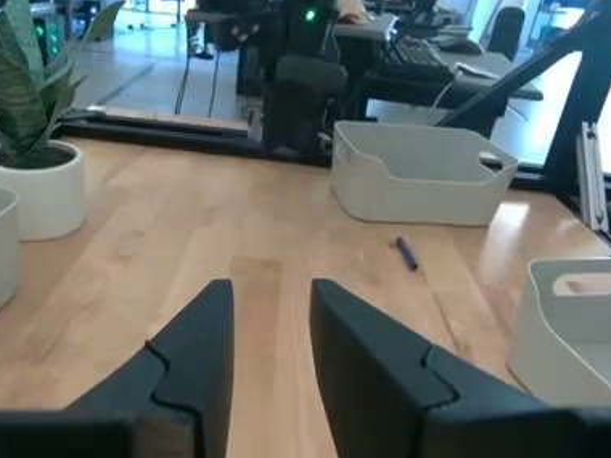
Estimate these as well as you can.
Operator: Along the viewing direction, how far away is point (415, 130)? Tell me briefly.
Robot: Looks like 66.7 cm.
Operator: How far off is point (373, 394) from whoever took this picture? Answer in a sentence.
Robot: It's about 7.5 cm away.
Operator: Estimate the distance from the camera to point (381, 286). Tell me briefly.
Robot: 49.4 cm.
Operator: Does the gap between the lens and point (515, 257) exceed 30 cm? True or false?
Robot: true
Operator: Measured from the camera, is point (233, 148) farther than point (610, 375)? True or false?
Robot: true
